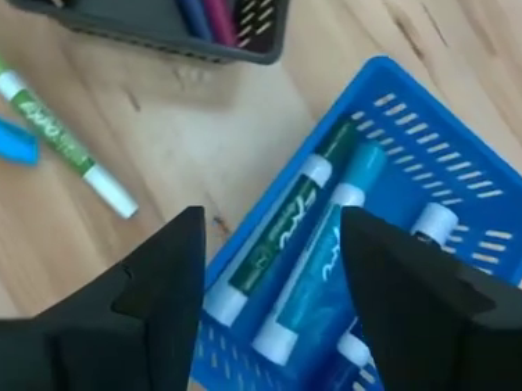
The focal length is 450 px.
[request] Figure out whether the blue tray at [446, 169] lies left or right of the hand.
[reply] Right, judging by the image.
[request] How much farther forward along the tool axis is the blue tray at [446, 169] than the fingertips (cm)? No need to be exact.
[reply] About 11 centimetres.
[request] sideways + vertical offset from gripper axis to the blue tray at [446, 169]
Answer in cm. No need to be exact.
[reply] You'd move 10 centimetres right and 3 centimetres down.
